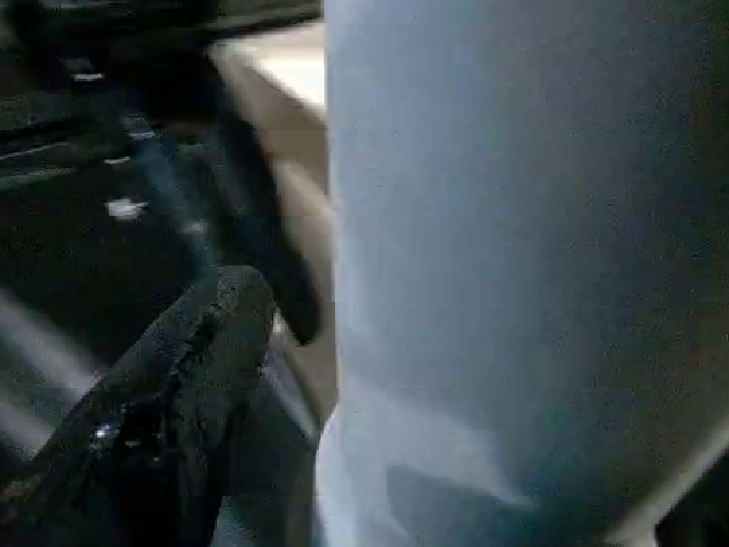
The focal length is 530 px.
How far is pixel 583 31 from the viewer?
39mm

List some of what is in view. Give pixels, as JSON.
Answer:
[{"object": "leg", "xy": [550, 231]}]

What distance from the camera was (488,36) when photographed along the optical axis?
0.041 metres

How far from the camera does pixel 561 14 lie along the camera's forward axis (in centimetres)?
3.8

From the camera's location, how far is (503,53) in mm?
41

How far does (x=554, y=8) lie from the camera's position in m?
0.038

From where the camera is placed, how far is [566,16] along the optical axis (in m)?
0.038
